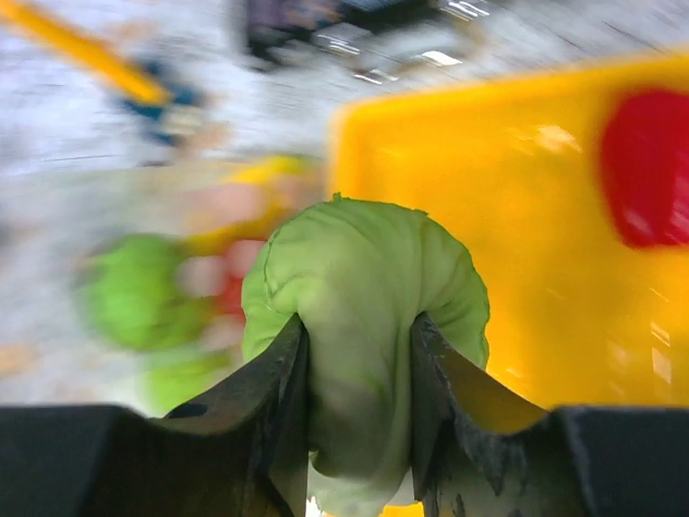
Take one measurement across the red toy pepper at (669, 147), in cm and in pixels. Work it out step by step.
True size ≈ 8.3 cm
Endpoints: (653, 245), (678, 93)
Apparent size = √((678 - 653)² + (245 - 93)²) = 154 px
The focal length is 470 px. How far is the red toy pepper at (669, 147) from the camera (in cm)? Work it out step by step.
Distance from the camera = focal length × true size / apparent size = 470 × 8.3 / 154 = 25.3 cm
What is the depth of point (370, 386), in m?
0.118
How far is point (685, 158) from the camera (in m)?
0.246
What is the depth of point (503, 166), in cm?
34.4
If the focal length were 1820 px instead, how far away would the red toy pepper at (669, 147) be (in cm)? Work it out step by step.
Distance from the camera = focal length × true size / apparent size = 1820 × 8.3 / 154 = 98.1 cm
